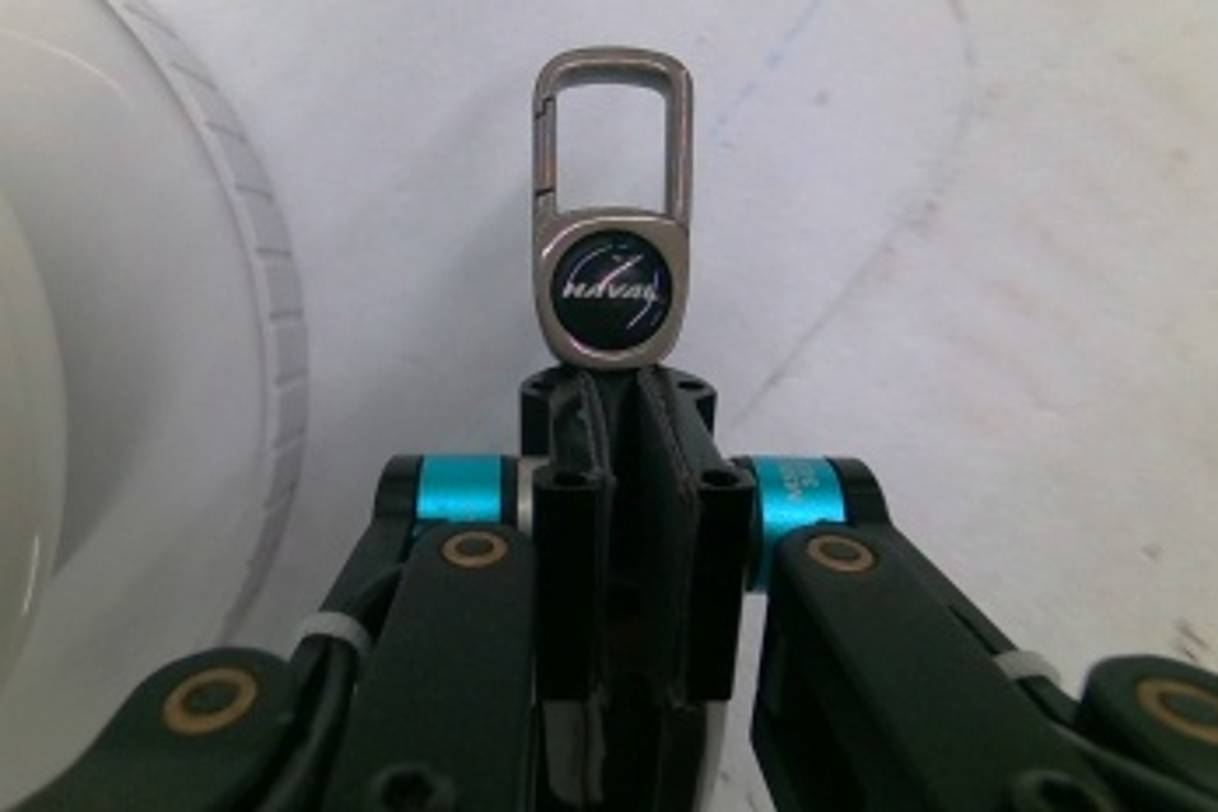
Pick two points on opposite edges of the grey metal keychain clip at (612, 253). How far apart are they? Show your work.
Physical size ≈ 3.6 cm
Opposite edges: (612, 50), (612, 369)
Size in the image = 369 - 50 = 319 px
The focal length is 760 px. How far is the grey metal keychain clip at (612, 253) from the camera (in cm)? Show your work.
Distance from the camera = focal length * physical size / size in the image = 760 * 3.6 / 319 = 8.6 cm
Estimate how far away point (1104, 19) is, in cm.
13.1
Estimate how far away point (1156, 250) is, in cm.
13.6
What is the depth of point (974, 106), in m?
0.132
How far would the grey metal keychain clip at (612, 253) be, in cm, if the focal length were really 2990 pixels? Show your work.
Distance from the camera = focal length * physical size / size in the image = 2990 * 3.6 / 319 = 33.7 cm
